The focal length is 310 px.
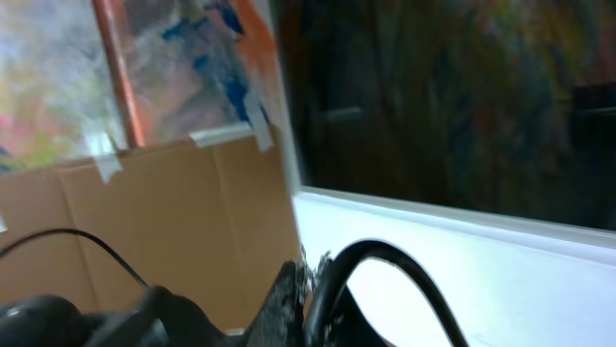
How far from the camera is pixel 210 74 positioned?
35.17 inches

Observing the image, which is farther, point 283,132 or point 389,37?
point 283,132

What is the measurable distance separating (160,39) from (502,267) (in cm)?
92.6

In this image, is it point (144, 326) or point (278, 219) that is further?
point (278, 219)

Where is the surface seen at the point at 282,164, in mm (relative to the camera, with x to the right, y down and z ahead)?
(-77, -26, 1065)

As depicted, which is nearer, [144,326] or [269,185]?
[144,326]

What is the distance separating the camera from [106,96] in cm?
77.0

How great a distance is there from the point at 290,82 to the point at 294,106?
0.08 meters

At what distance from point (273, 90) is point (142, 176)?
47.1cm

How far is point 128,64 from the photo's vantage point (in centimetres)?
78.6

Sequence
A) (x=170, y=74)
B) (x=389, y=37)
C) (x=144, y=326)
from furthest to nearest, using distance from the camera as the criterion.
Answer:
(x=170, y=74)
(x=389, y=37)
(x=144, y=326)

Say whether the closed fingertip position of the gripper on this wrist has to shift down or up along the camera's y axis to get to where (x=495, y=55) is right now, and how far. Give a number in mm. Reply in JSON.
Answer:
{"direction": "up", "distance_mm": 242}

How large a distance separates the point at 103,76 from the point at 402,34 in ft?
2.37

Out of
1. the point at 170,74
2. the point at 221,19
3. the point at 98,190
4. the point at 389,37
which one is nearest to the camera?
the point at 389,37

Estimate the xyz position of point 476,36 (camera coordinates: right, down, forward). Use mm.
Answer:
(315, -249, 568)

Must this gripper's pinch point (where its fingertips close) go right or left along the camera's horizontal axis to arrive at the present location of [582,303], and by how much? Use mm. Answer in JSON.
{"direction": "right", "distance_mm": 389}

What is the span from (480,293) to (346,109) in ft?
1.80

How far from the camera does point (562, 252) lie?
446 mm

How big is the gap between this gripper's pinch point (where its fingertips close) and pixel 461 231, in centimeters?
56.8

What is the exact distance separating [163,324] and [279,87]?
2.933 ft

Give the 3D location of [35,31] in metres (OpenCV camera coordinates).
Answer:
(-0.600, -0.312, 0.688)

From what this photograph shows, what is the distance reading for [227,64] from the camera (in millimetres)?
917

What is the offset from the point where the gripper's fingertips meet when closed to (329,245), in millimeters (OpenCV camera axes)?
(77, 192, 875)

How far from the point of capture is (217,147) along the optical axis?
0.94 metres

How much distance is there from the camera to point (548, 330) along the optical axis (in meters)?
0.48

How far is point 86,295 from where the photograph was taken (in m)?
0.79

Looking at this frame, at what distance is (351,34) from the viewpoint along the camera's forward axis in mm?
814
